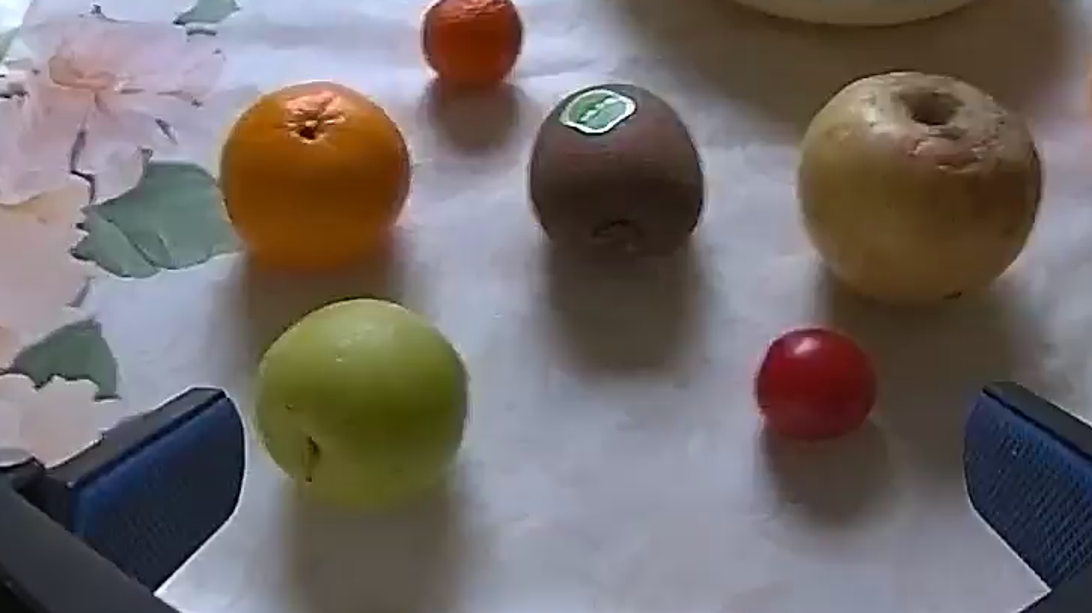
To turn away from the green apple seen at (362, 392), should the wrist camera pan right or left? right
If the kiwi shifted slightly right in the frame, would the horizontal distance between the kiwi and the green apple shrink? no
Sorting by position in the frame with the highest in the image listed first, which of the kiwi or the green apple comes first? the kiwi
